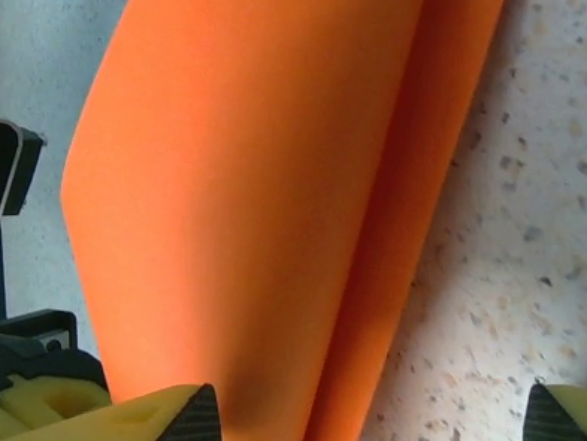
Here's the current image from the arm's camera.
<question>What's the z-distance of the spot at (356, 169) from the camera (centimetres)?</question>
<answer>10.4cm</answer>
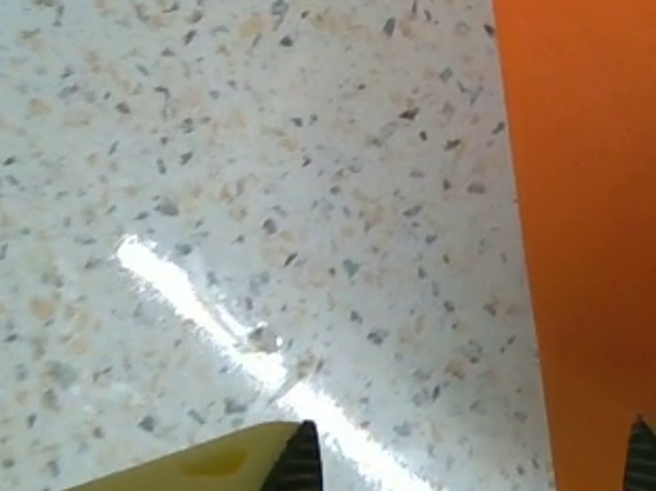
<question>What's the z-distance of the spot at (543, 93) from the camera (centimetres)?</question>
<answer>11.5cm</answer>
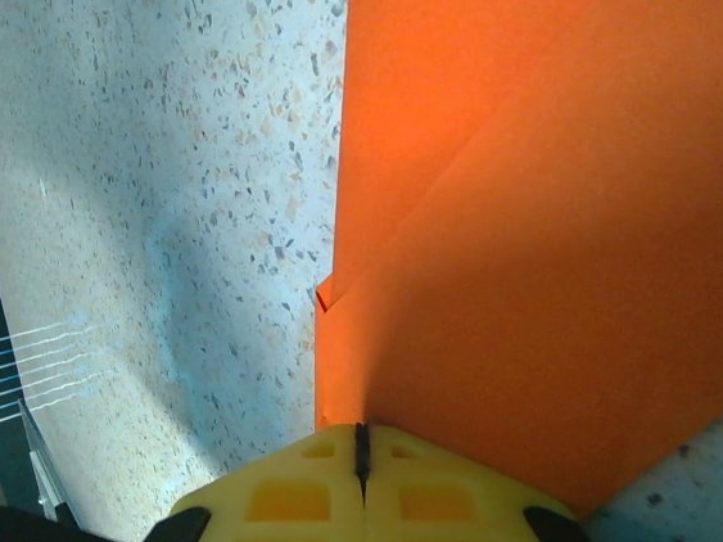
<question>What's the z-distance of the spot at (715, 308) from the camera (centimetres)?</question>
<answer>4.9cm</answer>
